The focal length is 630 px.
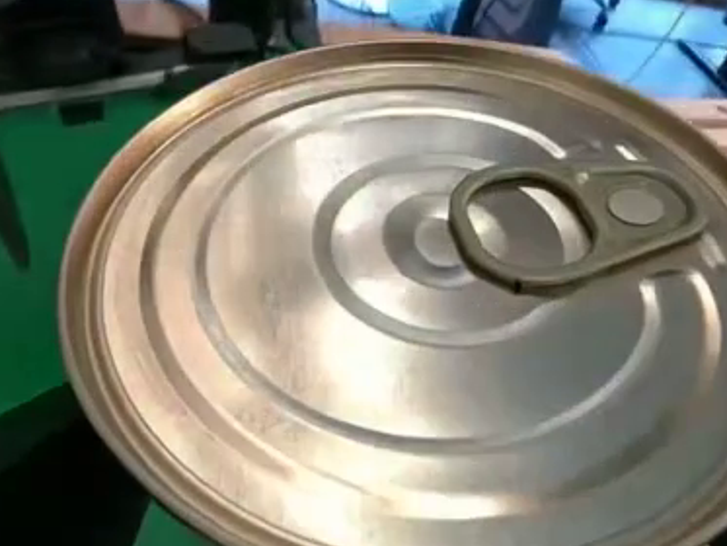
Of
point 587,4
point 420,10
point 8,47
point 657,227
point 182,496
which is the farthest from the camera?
point 587,4

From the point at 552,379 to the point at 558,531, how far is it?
0.02 m

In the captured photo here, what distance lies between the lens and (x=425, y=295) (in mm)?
80

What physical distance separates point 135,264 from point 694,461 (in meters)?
0.07

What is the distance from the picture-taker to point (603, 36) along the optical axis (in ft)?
9.78

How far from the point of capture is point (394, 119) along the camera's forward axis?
0.10 m

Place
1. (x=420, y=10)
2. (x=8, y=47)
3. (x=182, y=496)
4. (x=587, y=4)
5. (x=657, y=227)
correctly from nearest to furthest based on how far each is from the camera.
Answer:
1. (x=182, y=496)
2. (x=657, y=227)
3. (x=8, y=47)
4. (x=420, y=10)
5. (x=587, y=4)

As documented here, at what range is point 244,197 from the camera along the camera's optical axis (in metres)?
0.09

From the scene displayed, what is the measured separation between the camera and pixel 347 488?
0.07 meters

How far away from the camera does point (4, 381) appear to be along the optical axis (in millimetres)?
332

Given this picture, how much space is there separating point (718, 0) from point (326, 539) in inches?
162.33

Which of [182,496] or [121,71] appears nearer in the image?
[182,496]

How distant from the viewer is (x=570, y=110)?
0.333 feet

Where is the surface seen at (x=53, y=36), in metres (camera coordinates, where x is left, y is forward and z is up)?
(0.138, 0.275, 0.105)

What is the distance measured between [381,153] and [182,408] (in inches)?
1.86

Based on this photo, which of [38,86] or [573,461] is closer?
[573,461]

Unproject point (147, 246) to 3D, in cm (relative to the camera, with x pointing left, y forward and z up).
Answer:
(2.8, 8.2, 0.3)

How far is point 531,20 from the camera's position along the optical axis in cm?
243.4

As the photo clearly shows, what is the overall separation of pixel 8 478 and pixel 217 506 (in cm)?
2.1

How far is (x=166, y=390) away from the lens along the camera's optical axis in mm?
71

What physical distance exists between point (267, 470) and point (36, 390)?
31.4 cm

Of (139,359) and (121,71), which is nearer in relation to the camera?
(139,359)

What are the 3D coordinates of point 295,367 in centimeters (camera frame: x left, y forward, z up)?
(0.8, 7.4, -1.1)
